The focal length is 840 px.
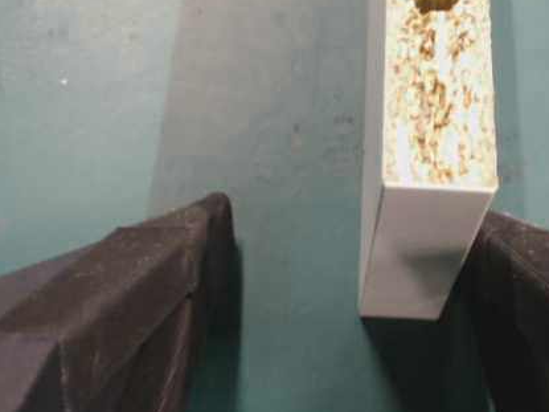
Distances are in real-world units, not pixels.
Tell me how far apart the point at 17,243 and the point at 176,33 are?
57mm

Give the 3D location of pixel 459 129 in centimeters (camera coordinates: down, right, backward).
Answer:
(-1.1, 2.5, -11.4)

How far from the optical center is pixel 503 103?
0.18m

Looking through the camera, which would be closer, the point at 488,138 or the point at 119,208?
the point at 488,138

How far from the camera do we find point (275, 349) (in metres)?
0.16

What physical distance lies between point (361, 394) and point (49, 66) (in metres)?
0.10

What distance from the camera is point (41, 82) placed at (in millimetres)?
182

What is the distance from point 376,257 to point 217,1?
83mm

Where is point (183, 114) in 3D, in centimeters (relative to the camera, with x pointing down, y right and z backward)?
(-1.9, -1.9, -17.8)

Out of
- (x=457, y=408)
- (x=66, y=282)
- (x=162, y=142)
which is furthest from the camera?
(x=162, y=142)

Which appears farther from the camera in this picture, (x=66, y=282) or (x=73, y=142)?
(x=73, y=142)

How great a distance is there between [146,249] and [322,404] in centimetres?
5.2

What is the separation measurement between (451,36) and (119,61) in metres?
0.09

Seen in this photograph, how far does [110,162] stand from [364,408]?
7.1cm

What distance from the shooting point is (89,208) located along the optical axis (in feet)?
0.56

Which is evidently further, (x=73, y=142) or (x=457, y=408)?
(x=73, y=142)

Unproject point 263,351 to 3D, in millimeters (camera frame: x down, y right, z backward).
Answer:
(27, -2, -157)

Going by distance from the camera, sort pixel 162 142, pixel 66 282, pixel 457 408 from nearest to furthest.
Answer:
pixel 66 282
pixel 457 408
pixel 162 142

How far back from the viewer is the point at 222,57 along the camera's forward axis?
0.18m

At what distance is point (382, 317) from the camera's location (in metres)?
0.16

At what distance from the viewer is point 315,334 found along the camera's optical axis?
158 millimetres

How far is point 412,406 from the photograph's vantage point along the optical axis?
0.497 ft

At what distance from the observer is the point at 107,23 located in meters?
0.19
